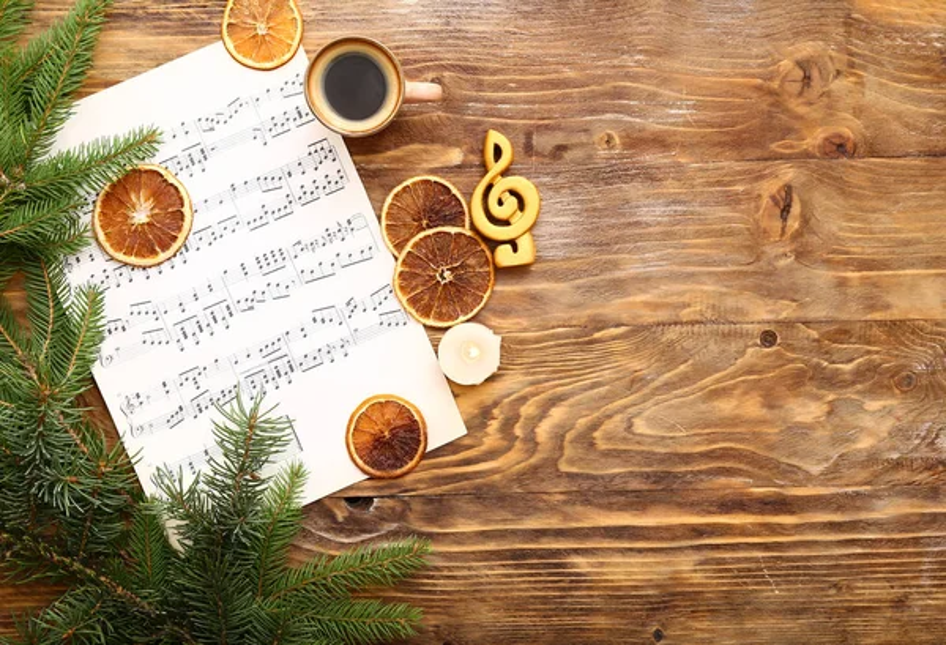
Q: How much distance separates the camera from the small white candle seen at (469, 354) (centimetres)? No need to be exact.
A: It's 88 centimetres away.
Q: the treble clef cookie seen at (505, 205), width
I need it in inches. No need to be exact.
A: Around 2 inches across.
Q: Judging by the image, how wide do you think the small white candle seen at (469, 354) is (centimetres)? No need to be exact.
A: I'd say 4 centimetres.
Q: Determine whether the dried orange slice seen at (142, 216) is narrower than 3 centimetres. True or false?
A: false
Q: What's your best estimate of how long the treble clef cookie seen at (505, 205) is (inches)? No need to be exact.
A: 3 inches, roughly.
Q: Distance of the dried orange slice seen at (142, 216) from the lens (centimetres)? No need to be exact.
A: Its depth is about 88 centimetres.
